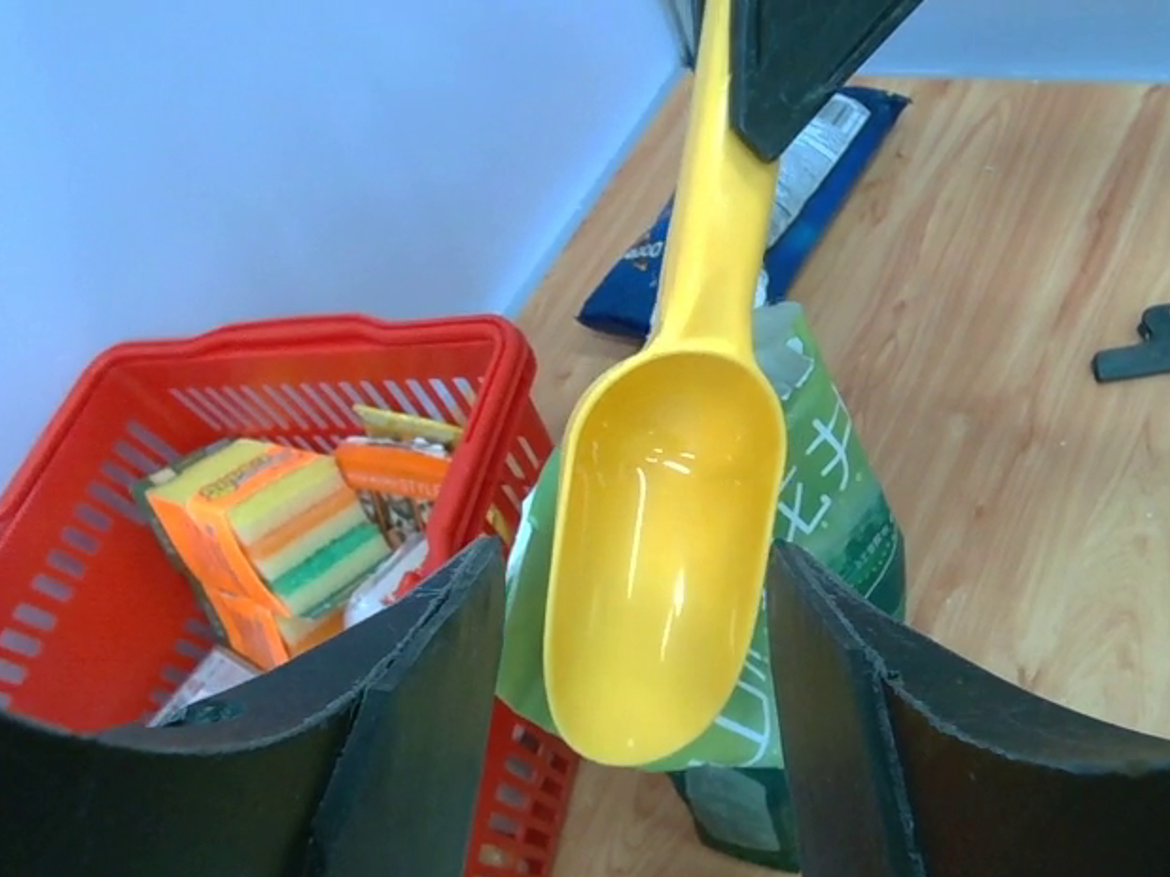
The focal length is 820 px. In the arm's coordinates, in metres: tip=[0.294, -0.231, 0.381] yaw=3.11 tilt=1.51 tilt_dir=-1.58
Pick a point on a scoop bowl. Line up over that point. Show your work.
Scoop bowl: pixel (667, 550)
Where the gripper would land: (896, 869)
Gap right in the picture ≈ -0.017 m
Gap up in the picture ≈ 0.040 m
Picture right, in the arm's axes = (cos(yaw), sin(yaw)) = (cos(3.11), sin(3.11)) = (-1.000, 0.032)
Picture up, in the arm's axes = (-sin(yaw), cos(yaw)) = (-0.032, -1.000)
Move = gap right × picture right + gap up × picture up = -0.017 × (-1.000, 0.032) + 0.040 × (-0.032, -1.000) = (0.016, -0.041) m
New position = tip + move = (0.294, -0.231) + (0.016, -0.041) = (0.310, -0.272) m
Distance to move = √(0.016² + (-0.041)²) = 0.044 m
Already lined up (within 0.02 m)? 0.044 ≥ 0.02, so no
